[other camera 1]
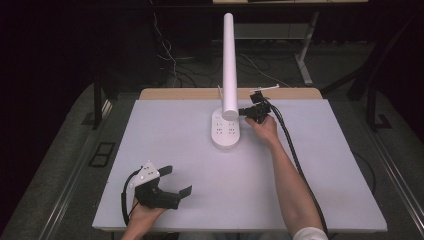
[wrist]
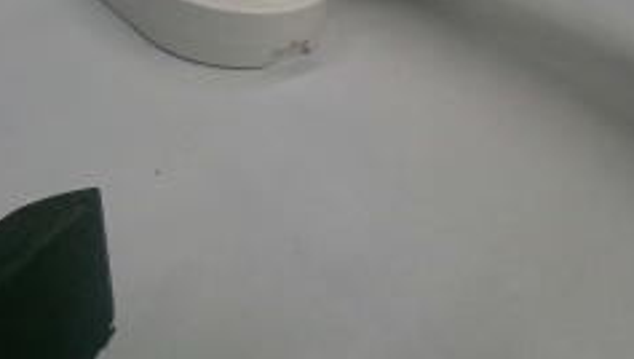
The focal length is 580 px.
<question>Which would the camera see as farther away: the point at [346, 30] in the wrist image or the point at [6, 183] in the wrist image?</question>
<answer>The point at [346, 30] in the wrist image.</answer>
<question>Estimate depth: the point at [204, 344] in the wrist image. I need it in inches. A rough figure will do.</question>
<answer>7 in.</answer>
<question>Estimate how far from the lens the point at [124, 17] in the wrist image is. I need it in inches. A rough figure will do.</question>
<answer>11 in.</answer>
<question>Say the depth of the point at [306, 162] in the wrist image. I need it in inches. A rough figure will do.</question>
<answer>9 in.</answer>
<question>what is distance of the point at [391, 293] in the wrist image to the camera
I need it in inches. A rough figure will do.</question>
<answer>8 in.</answer>
